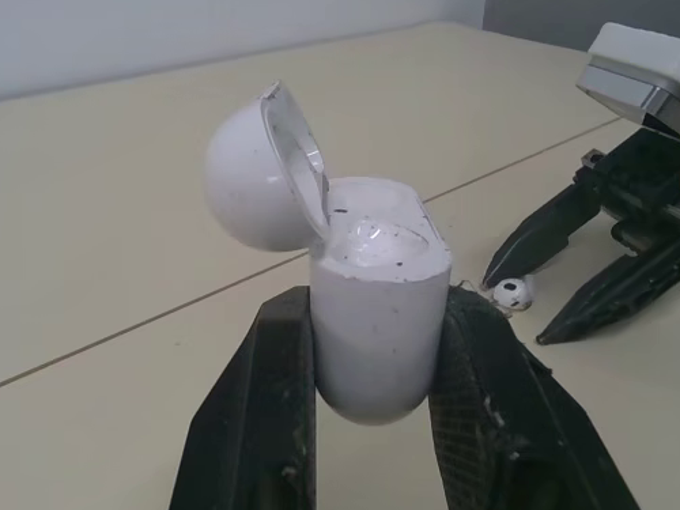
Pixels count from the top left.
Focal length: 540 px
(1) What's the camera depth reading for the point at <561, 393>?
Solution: 2.6 inches
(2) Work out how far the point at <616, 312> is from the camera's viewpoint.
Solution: 9.2 inches
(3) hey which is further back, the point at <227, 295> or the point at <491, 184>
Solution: the point at <491, 184>
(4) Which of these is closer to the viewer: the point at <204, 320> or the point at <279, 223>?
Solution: the point at <279, 223>
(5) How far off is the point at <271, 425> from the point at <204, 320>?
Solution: 7.8 inches
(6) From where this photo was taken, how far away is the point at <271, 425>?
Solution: 2.4 inches
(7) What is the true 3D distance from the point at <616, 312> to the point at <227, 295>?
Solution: 7.0 inches
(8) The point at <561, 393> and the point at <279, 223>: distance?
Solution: 1.6 inches
